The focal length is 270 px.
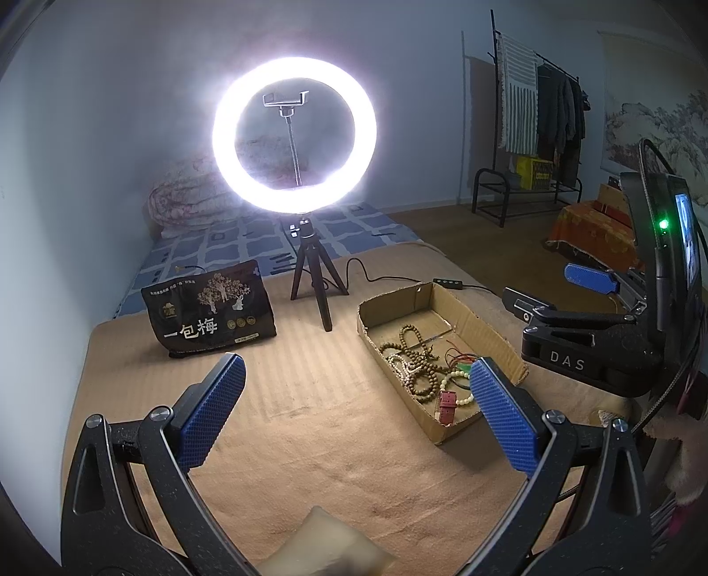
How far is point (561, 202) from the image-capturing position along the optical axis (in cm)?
235.6

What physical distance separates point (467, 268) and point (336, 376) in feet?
3.624

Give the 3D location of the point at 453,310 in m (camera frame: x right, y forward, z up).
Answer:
(0.178, 0.468, -0.055)

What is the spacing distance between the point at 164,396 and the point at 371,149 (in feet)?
1.792

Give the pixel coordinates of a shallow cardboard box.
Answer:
[482,328]

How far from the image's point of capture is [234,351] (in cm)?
46.0

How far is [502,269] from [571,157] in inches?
62.08

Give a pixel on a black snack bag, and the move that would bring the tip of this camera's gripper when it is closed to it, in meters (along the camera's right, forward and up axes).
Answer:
(210, 310), offset (-0.258, 0.308, -0.020)

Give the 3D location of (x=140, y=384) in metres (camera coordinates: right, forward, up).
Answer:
(-0.402, 0.367, -0.196)

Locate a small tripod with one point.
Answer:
(317,284)

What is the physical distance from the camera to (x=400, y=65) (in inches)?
55.99

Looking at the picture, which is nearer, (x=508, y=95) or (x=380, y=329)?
(x=380, y=329)

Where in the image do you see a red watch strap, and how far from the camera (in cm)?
(447,406), 28.7 cm

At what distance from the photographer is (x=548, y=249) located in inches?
56.71

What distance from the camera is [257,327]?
1.536ft

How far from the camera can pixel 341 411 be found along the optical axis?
1.170 ft

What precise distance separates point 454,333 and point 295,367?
285mm

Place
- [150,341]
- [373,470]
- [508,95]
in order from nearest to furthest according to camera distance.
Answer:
[373,470] → [150,341] → [508,95]

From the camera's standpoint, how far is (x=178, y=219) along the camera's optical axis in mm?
986

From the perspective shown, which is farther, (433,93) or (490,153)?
(490,153)

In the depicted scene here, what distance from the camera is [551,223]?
181.8cm
